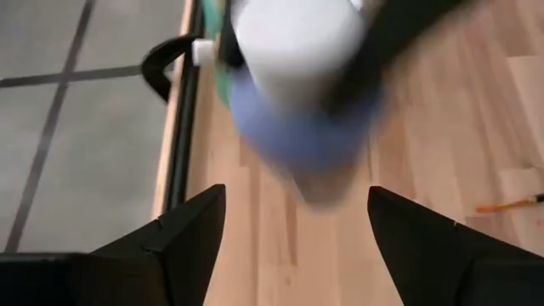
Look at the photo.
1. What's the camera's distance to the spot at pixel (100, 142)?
about 1.45m
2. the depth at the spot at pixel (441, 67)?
about 0.35m
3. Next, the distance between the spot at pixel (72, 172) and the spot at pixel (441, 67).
about 1.66m
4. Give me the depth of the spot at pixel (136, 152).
about 1.39m
